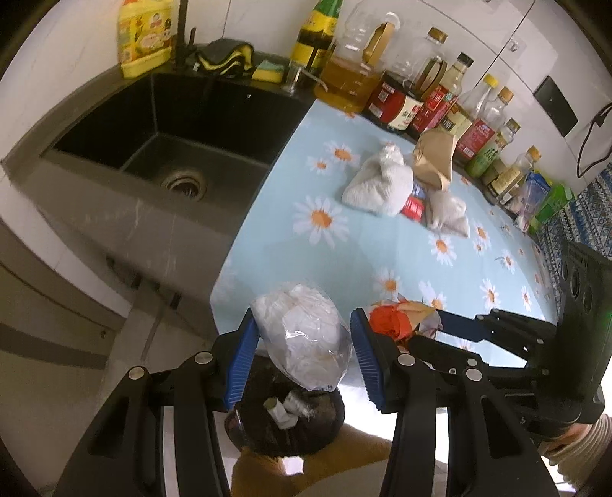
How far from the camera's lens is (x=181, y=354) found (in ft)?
2.758

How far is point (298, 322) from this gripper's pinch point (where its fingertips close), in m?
0.034

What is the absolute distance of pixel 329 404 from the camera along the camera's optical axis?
49.3 cm

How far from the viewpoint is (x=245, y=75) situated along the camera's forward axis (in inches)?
15.00

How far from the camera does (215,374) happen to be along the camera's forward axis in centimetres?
7.2

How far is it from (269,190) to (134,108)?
453 mm

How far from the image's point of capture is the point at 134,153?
0.427 meters

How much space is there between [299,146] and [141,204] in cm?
21.6

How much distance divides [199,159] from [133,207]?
0.347m

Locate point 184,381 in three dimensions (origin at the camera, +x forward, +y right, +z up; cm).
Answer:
(6.2, -4.1, -4.2)

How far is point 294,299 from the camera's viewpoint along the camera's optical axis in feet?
0.348

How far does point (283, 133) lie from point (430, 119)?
32.0 cm

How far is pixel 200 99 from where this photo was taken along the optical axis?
1.292 feet

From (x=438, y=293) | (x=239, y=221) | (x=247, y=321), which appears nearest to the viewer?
(x=247, y=321)

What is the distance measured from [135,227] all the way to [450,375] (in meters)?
0.264

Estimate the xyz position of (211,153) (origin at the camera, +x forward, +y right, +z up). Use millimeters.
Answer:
(499, -232, 247)

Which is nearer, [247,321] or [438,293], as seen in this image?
[247,321]

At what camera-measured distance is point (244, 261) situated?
20.6 centimetres

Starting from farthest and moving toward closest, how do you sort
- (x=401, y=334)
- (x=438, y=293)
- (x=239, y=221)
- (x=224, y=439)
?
1. (x=224, y=439)
2. (x=438, y=293)
3. (x=239, y=221)
4. (x=401, y=334)

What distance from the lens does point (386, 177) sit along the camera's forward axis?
0.247 meters

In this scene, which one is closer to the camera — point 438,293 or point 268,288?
point 268,288

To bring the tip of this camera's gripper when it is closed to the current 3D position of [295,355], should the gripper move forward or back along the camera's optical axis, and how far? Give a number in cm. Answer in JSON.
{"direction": "back", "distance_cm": 3.6}

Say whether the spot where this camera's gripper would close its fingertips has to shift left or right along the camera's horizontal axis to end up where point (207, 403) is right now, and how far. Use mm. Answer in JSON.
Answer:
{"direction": "left", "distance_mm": 31}

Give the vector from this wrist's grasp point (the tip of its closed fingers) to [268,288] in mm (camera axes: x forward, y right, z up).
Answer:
(72, -34, 7)

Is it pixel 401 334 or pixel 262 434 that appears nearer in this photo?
pixel 401 334

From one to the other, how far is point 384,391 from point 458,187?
494 millimetres

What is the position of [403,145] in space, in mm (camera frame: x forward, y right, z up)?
(413, 194, 223)
